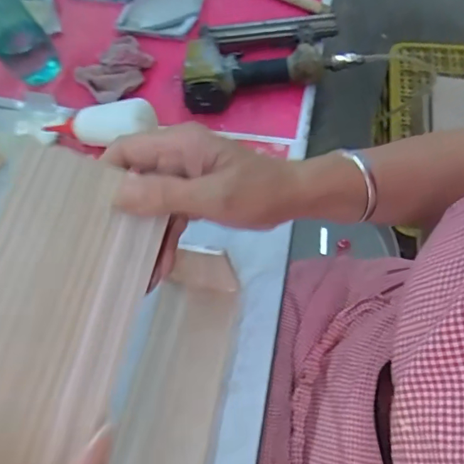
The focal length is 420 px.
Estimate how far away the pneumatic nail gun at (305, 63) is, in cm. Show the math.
Endpoints: (181, 81), (338, 27)
Actual span ≈ 24.2 cm
Apparent span = √((338 − 181)² + (81 − 27)²) = 166 px
Depth = focal length × actual span ÷ apparent span = 420 × 24.2 ÷ 166 = 61.2 cm
